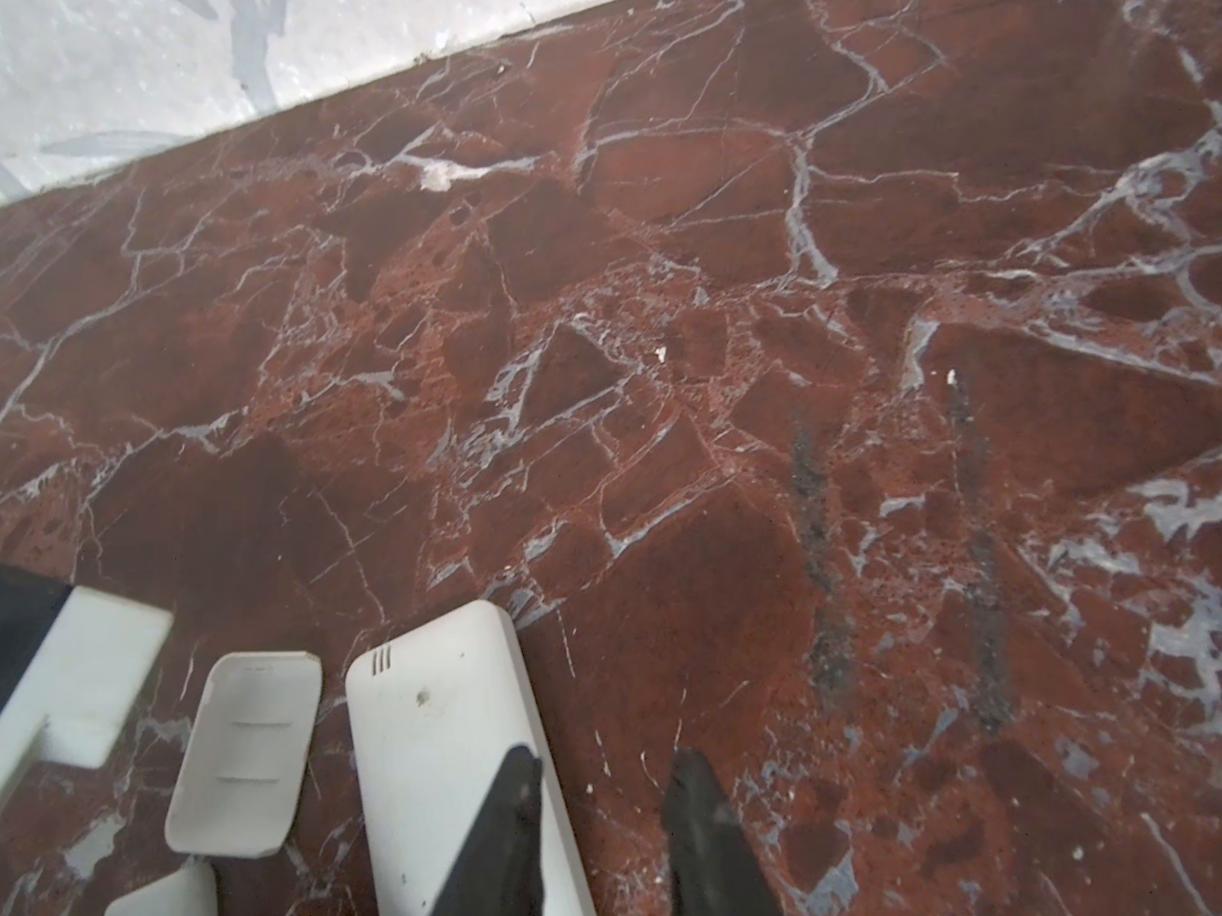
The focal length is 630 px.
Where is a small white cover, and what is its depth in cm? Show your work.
Position in the image: (243, 754)
Opposite edges: (189, 740), (304, 767)
Span in pixels = sqrt((304 - 189)**2 + (767 - 740)**2) = 118 px
True span ~ 4.0 cm
Depth = focal length * true span / span in pixels = 630 * 4.0 / 118 = 21.4 cm
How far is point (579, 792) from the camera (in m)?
0.185
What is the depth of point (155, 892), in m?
0.195
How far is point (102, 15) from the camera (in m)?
0.383
